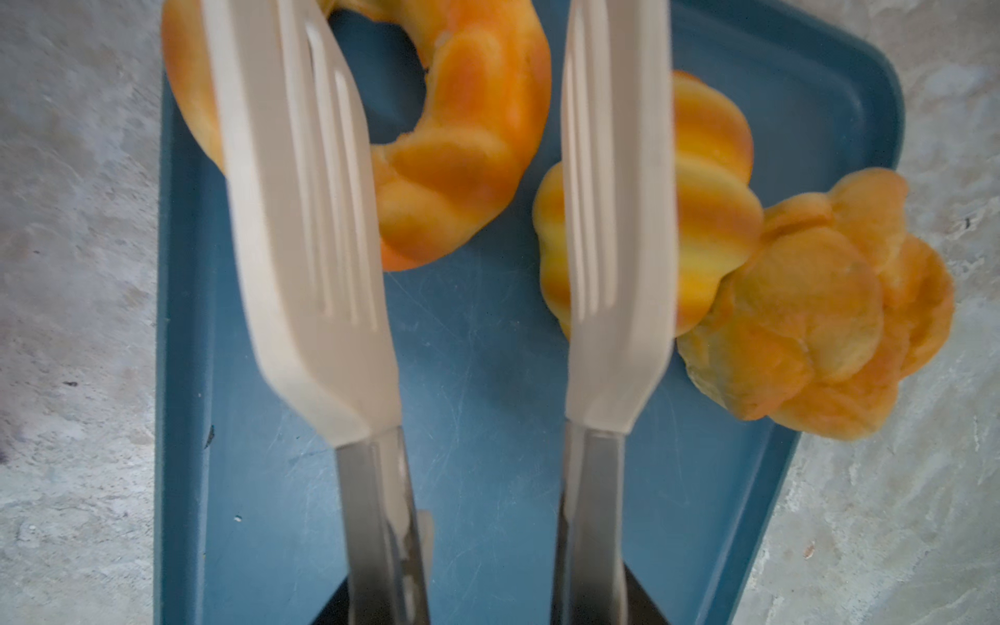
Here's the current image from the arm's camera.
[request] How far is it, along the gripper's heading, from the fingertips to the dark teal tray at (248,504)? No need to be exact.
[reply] Roughly 36 millimeters.
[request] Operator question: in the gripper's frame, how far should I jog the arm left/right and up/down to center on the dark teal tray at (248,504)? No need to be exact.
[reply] Left by 91 millimeters and down by 31 millimeters.
